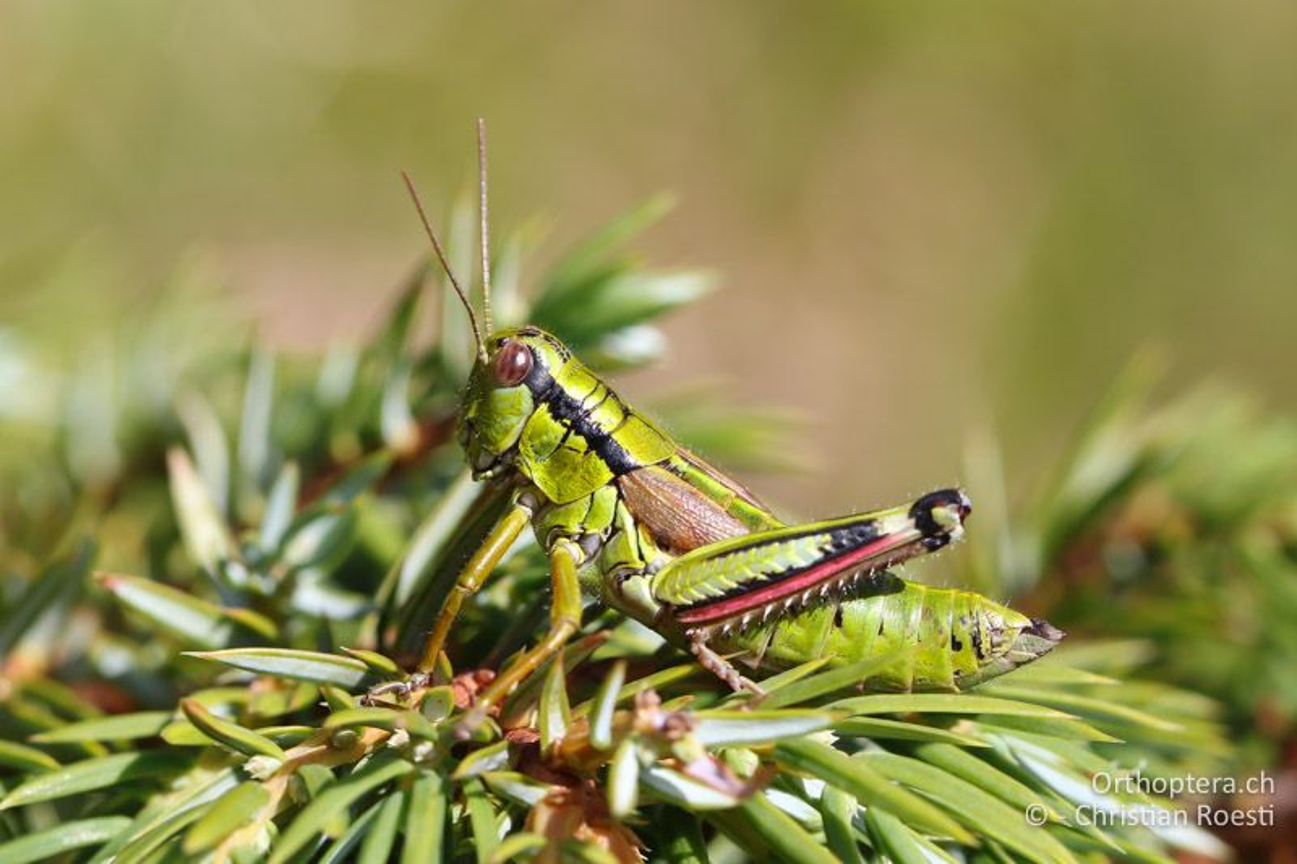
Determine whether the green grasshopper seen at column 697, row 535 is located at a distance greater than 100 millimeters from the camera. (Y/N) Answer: N.
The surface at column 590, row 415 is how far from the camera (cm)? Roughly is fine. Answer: 7 centimeters from the camera.
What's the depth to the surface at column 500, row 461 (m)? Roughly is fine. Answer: Roughly 0.06 meters.
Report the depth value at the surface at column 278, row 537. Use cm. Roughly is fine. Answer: Looks like 6 centimeters.
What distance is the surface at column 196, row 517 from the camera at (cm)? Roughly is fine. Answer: Maybe 6 centimeters.
